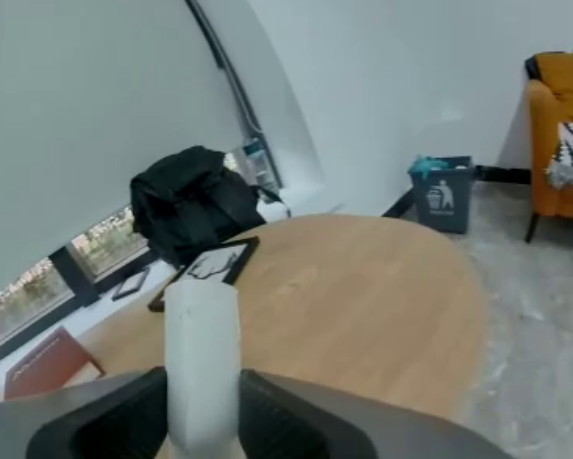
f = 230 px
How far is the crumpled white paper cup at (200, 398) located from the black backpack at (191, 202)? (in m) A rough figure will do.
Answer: Approximately 0.63 m
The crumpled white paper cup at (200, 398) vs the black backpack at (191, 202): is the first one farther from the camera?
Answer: No
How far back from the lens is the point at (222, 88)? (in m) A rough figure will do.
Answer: Approximately 0.90 m
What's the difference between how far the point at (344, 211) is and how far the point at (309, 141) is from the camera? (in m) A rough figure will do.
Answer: Approximately 0.13 m
